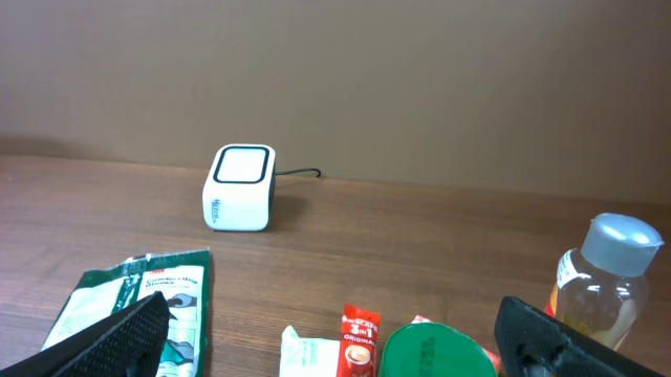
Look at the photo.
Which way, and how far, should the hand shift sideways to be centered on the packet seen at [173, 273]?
Left 169 millimeters
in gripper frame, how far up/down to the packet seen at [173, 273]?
Down 160 millimeters
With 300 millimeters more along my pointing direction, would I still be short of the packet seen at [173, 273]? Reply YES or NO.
NO
